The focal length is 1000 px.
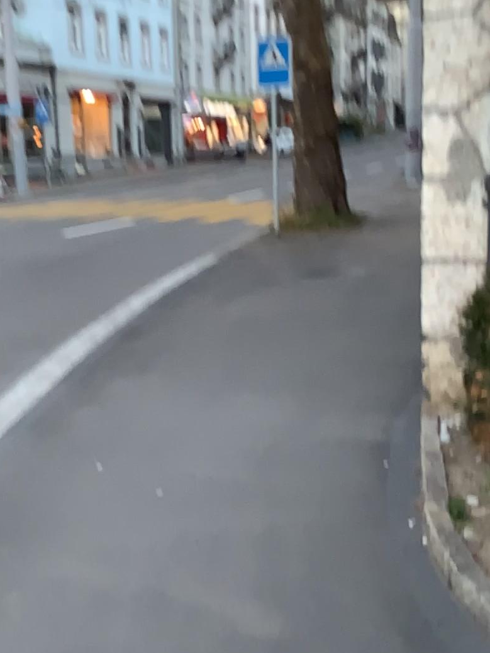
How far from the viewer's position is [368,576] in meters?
3.27

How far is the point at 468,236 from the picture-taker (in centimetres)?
455

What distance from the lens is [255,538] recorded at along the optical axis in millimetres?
3611

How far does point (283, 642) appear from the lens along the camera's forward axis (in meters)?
2.88

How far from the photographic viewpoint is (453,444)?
159 inches

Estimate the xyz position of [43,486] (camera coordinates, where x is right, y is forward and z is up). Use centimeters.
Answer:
(-86, 423, -69)

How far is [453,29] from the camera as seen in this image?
452 centimetres

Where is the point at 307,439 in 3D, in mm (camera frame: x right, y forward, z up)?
(287, 4613, -521)

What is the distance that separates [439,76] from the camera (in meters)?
4.61

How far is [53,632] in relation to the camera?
3.02 meters

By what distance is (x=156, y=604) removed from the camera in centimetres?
316
